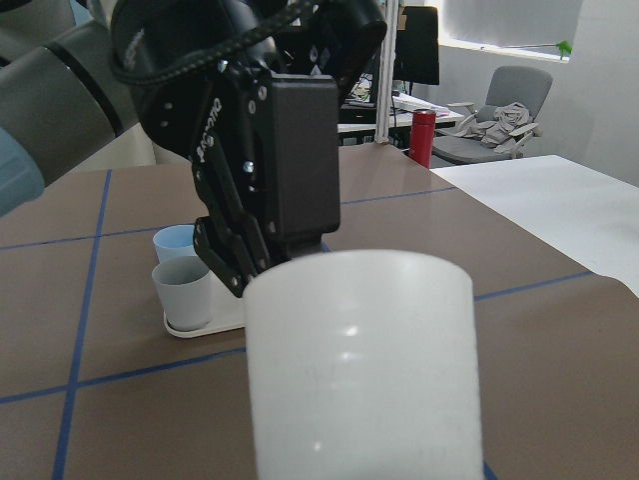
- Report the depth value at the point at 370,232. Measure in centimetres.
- 90.5 centimetres
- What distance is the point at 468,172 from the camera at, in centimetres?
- 150.6 centimetres
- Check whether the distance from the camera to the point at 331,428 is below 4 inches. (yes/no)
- no
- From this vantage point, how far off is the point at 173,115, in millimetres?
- 243 millimetres
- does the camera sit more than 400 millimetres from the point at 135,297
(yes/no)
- yes
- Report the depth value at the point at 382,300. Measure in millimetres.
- 149 millimetres
